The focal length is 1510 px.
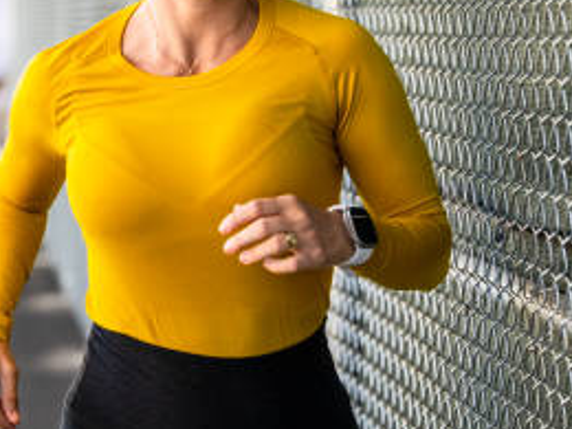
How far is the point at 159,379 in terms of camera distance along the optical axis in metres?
2.45

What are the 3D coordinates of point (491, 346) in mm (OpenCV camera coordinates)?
(386, 248, 2830)

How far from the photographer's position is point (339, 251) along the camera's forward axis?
2.16 metres

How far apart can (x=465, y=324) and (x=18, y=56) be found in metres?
13.5

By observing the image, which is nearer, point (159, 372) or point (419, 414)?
point (159, 372)

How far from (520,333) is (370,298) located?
90 centimetres

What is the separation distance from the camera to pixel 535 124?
253cm

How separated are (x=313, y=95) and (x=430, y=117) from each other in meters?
0.85

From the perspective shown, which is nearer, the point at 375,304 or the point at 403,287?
the point at 403,287

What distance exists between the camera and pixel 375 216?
232 centimetres

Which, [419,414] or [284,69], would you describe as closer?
[284,69]

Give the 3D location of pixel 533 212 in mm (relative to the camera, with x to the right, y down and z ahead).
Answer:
(426, -4, 2587)

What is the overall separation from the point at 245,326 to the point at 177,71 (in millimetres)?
420

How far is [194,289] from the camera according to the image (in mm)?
2411

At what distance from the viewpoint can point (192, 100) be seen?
2.35 metres

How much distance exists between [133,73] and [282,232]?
0.46 m

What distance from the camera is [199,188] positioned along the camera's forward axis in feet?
7.72

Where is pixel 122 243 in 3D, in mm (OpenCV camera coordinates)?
(-260, 45, 2419)

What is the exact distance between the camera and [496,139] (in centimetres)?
274

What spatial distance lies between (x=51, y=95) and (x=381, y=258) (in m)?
0.62

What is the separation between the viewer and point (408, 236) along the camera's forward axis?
2300mm
